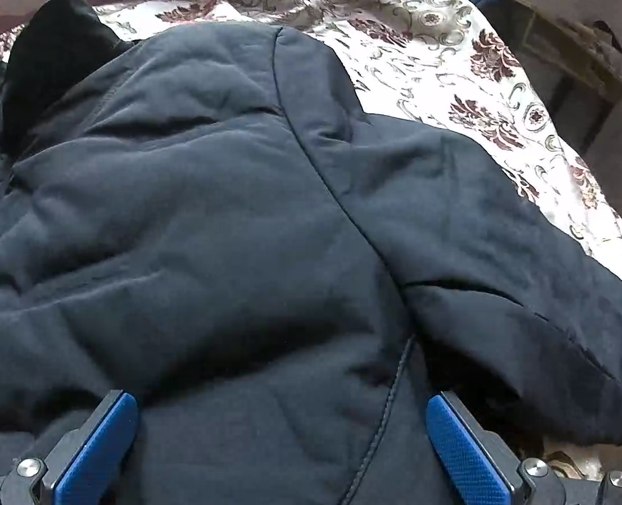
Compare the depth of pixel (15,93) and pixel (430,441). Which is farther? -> pixel (15,93)
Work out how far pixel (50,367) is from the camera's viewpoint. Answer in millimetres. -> 87 mm
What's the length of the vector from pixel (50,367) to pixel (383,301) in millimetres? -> 115 mm
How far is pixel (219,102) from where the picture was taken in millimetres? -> 146 mm
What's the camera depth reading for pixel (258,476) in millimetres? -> 84 mm
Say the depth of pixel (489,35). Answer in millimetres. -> 612 mm
